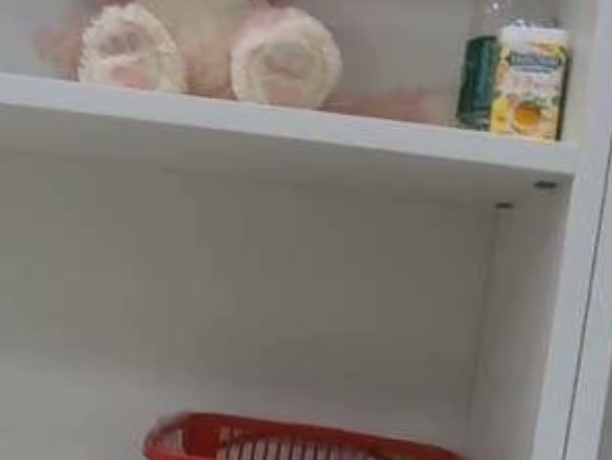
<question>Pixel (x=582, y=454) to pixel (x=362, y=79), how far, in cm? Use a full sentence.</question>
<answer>Pixel (x=362, y=79) lies at a distance from pixel (x=582, y=454) of about 38.7 centimetres.</answer>
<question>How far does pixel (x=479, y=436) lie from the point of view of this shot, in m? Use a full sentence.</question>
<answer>Pixel (x=479, y=436) is at a depth of 0.628 metres.</answer>
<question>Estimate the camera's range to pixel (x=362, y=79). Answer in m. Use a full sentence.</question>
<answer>In camera coordinates, pixel (x=362, y=79) has a depth of 0.723 metres.</answer>
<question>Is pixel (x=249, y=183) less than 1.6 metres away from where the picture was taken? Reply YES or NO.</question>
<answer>YES</answer>
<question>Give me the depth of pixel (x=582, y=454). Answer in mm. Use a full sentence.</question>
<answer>Pixel (x=582, y=454) lies at roughly 464 millimetres from the camera.</answer>
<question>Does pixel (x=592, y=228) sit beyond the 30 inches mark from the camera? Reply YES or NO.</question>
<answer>NO</answer>
